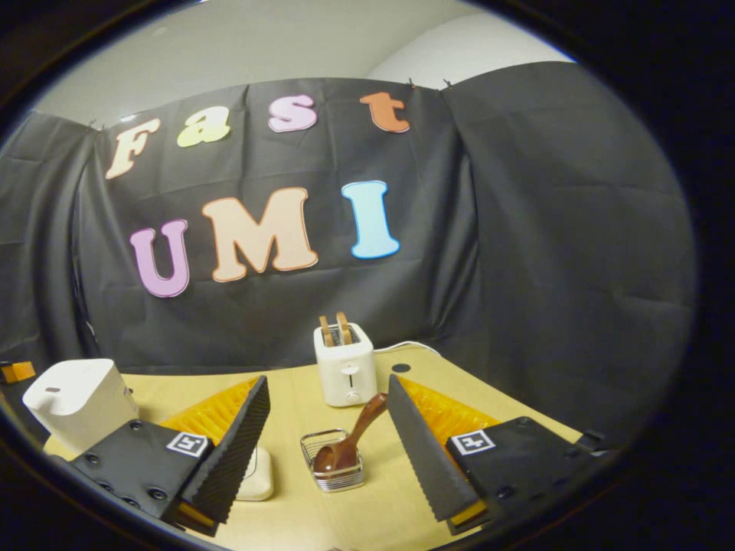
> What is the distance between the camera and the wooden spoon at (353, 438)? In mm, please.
Roughly 275 mm from the viewpoint.
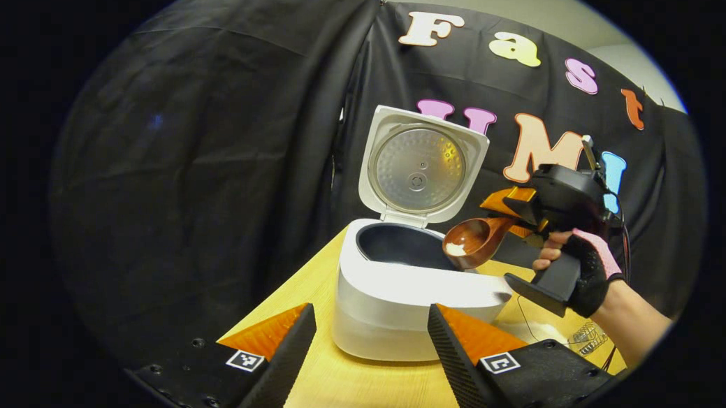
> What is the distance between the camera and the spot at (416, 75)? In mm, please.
Roughly 780 mm from the viewpoint.
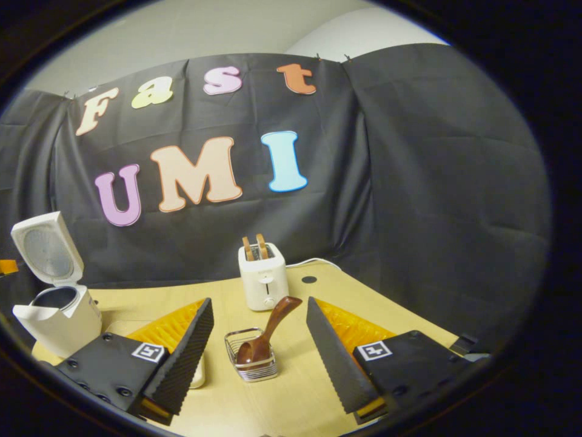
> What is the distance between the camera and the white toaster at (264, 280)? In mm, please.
Roughly 488 mm from the viewpoint.
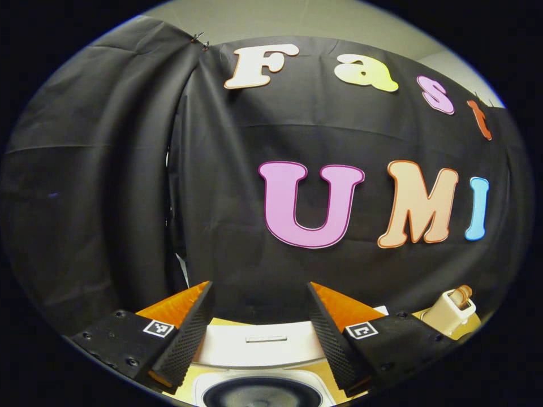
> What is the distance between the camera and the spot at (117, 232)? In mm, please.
Roughly 333 mm from the viewpoint.
